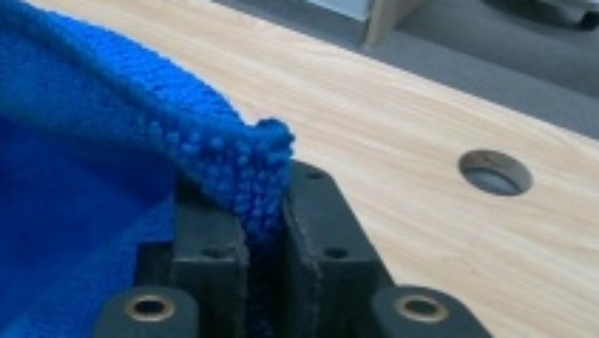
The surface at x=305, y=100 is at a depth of 50.5 cm.
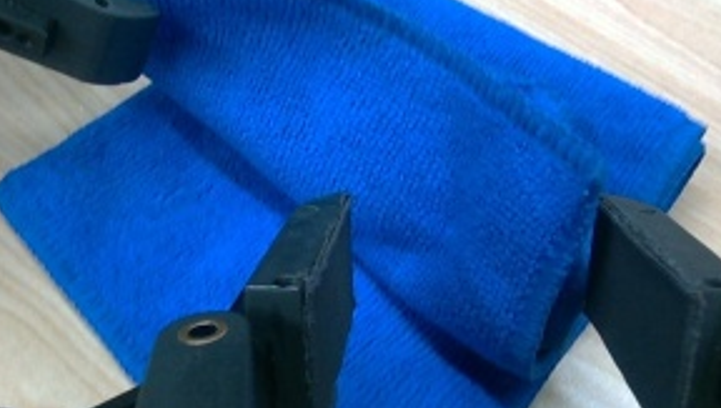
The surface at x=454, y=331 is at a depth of 10.8 cm.
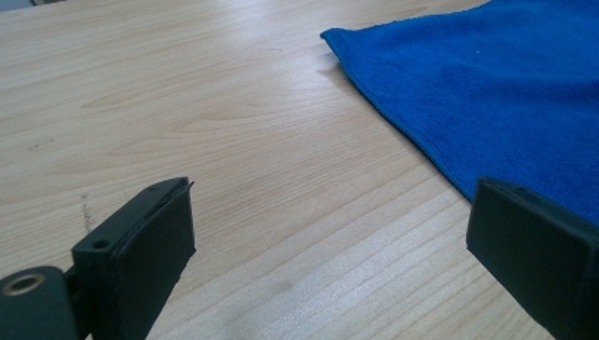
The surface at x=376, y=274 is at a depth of 15.1 cm.
